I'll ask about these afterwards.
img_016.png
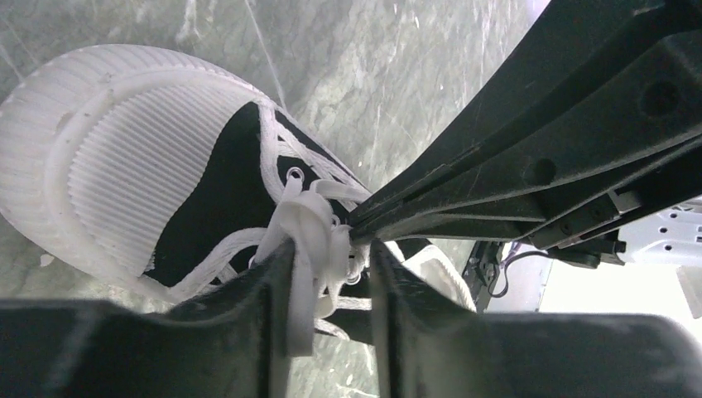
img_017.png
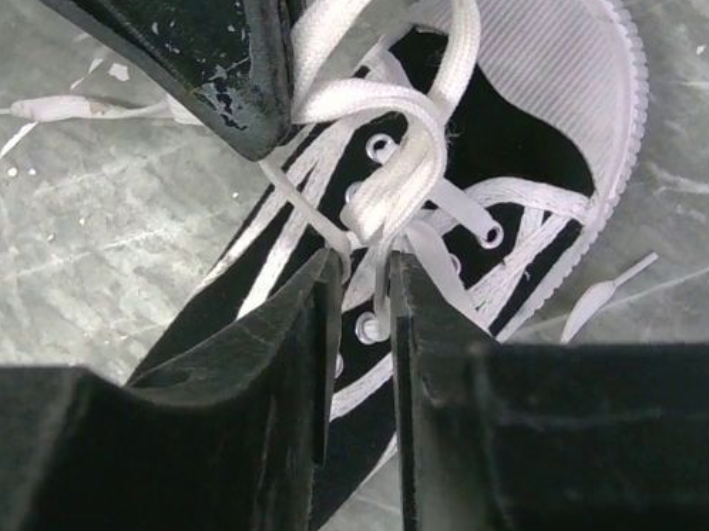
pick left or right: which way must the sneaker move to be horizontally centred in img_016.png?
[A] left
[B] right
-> B
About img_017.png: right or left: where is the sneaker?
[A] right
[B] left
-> A
